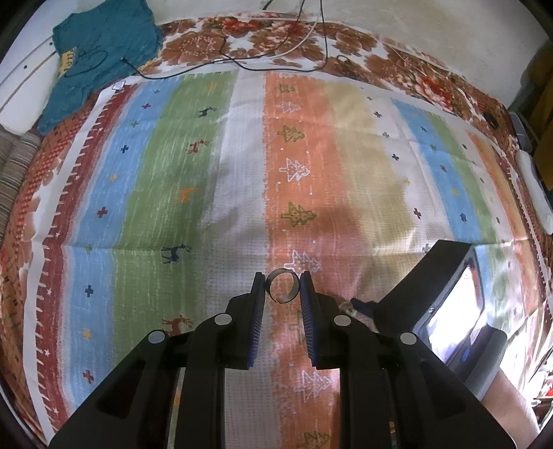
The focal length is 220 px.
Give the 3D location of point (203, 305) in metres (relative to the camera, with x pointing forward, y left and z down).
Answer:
(0.207, 0.076, 0.084)

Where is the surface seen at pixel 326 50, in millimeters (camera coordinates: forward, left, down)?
(469, -140, -503)

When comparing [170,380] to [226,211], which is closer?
[170,380]

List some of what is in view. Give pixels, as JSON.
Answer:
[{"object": "band ring", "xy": [282, 286]}]

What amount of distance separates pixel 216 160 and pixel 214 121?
83mm

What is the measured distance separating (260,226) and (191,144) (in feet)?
0.544

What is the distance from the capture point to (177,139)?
0.962ft

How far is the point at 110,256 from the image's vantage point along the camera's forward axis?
211 millimetres

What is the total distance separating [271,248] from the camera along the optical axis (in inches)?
9.52

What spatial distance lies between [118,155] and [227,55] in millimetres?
368

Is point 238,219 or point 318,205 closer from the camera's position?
point 238,219

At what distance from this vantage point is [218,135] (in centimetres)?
30.2

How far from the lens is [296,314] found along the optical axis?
21.8 centimetres

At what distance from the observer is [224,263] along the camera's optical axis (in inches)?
8.92

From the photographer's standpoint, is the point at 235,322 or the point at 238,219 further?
the point at 238,219

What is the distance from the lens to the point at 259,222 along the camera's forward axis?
0.835ft

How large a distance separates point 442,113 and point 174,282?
2.584 feet

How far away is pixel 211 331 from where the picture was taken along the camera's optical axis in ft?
0.229
